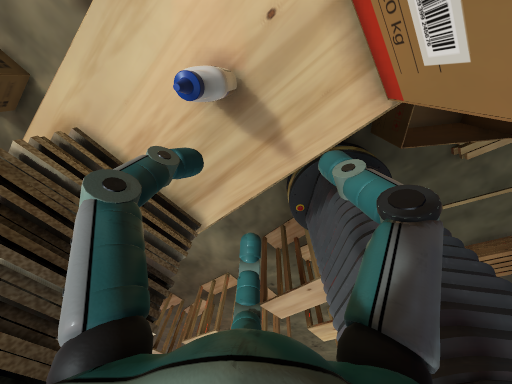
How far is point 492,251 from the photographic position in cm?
136.3

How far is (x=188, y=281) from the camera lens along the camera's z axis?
6.400ft

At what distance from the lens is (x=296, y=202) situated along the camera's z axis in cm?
104.3

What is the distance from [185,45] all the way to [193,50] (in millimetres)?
14

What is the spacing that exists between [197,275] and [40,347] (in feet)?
6.029

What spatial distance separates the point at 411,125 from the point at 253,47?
1140mm

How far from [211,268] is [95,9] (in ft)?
6.082

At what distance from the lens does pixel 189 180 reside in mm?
433

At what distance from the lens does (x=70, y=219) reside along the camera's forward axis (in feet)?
0.982

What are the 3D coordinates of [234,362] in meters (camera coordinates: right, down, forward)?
(-0.003, 0.021, 0.023)

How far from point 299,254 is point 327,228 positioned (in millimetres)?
665

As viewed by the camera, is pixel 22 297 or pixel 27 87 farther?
pixel 27 87

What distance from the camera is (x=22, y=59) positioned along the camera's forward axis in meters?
0.970

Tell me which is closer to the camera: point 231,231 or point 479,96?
point 479,96

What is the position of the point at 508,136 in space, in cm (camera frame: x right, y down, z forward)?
(106.4, -23.4, 77.6)

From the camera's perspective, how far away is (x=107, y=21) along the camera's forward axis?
0.950 feet

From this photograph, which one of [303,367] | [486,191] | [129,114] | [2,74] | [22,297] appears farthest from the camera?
[486,191]

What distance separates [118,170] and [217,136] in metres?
0.319

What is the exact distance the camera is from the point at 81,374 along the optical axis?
34 millimetres

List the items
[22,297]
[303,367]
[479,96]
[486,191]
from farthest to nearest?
[486,191] → [22,297] → [479,96] → [303,367]

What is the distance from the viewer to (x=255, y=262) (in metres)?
0.148

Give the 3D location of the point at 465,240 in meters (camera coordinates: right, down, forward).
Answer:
(1.636, 0.379, 1.437)
